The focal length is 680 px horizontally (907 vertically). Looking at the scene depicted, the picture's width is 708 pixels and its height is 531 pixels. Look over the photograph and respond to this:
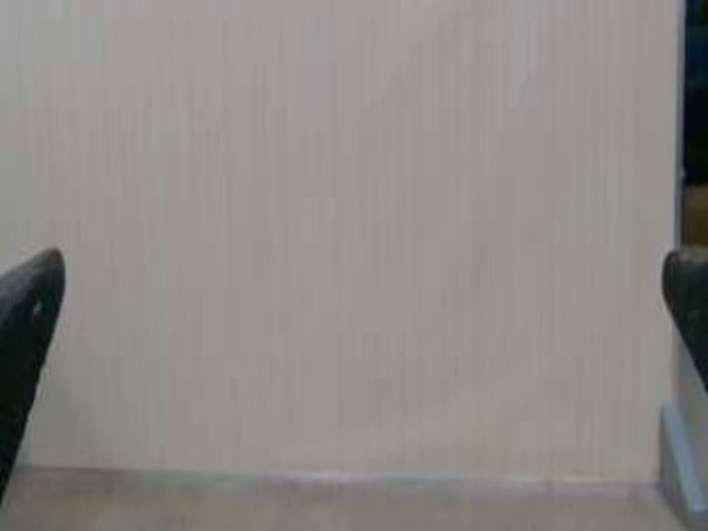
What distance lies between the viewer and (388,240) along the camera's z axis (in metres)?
1.20

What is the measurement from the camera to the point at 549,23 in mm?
1136

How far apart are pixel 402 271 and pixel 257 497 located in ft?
1.28

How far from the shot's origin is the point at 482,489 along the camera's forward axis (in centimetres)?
122.5

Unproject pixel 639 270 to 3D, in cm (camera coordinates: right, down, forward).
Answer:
(47.8, 0.7, 118.4)

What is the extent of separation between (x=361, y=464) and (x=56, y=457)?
22.94 inches

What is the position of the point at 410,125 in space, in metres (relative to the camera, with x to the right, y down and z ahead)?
(0.094, -0.177, 1.169)

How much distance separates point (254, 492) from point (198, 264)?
32.1 centimetres

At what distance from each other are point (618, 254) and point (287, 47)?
619mm

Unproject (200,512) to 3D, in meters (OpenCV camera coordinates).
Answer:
(-0.260, 0.311, 1.134)

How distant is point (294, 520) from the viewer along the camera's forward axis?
1122 mm

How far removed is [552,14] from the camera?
1134 millimetres

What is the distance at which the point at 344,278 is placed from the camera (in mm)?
1210

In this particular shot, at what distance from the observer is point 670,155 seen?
116.0 cm

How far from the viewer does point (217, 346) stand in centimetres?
123.7

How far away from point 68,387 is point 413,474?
0.66m

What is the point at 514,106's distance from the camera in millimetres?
1157

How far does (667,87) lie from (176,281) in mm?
869
